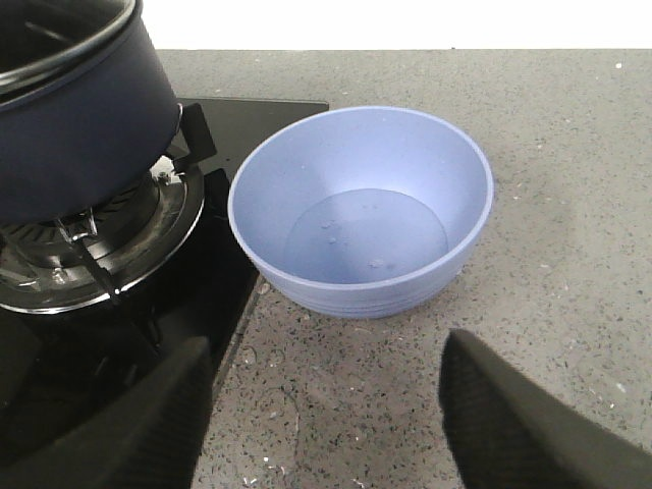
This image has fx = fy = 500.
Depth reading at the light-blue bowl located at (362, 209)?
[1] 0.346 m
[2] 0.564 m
1
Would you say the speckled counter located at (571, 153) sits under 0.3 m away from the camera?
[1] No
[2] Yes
1
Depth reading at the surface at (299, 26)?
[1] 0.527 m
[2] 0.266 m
1
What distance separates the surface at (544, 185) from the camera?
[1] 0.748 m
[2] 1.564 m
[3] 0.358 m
3
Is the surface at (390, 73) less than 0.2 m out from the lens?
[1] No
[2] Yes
1
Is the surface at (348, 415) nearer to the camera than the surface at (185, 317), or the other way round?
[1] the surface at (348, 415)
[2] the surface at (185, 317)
1
